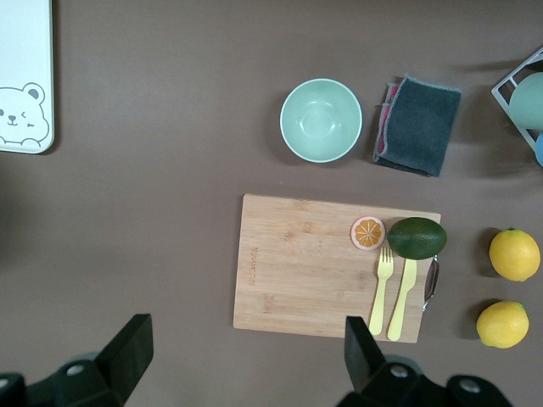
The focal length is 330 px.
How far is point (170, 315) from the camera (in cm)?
58.6
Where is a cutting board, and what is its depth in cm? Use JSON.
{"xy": [304, 277], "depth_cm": 55.9}
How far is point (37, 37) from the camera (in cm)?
50.6
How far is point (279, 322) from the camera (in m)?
0.574
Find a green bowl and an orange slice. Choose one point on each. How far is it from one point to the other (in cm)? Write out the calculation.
Green bowl: at (321, 112), depth ~ 51.1 cm
Orange slice: at (368, 229), depth ~ 53.9 cm
Difference across the image ~ 20.2 cm
Depth difference = 53.9 - 51.1 = 2.8 cm
Straight-line distance = sqrt(difference across the image**2 + depth difference**2) = sqrt(20.2**2 + 2.8**2) = 20.4 cm
